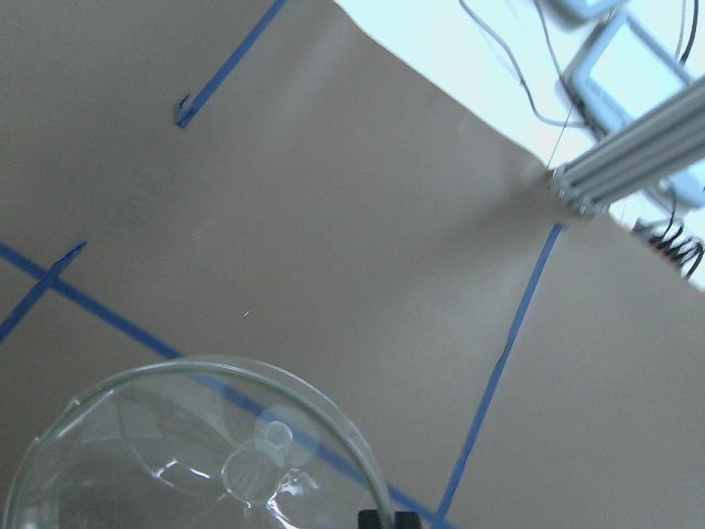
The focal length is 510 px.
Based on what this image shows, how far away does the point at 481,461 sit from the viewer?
1.576ft

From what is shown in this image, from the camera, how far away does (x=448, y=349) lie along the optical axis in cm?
49.8

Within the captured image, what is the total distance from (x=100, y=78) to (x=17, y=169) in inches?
4.38

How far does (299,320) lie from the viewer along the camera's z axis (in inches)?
18.28

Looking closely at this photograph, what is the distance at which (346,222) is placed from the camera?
501mm

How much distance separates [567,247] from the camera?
56.6 cm

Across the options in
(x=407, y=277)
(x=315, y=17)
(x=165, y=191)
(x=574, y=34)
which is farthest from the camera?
(x=574, y=34)

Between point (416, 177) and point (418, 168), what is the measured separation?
0.011 metres

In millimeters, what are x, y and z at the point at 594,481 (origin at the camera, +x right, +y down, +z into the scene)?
(241, 214, 509)

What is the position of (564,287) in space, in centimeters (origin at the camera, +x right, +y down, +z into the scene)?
(22.9, 2.2, 55.2)

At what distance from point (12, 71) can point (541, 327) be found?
0.557 m

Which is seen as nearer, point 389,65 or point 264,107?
point 264,107

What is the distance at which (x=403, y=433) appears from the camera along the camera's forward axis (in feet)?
1.528

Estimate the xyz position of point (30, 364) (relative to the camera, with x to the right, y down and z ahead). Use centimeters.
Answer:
(-25.2, 7.6, 39.9)

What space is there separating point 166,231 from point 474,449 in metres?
0.345

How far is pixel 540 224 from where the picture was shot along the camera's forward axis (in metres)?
0.563

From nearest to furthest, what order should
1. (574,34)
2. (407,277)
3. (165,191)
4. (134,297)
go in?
(134,297) → (165,191) → (407,277) → (574,34)

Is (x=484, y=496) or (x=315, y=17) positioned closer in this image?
(x=484, y=496)

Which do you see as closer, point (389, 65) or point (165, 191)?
point (165, 191)

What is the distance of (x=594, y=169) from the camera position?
54.9 cm

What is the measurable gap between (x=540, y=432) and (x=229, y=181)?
38.8 centimetres

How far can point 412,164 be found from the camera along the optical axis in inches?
21.11
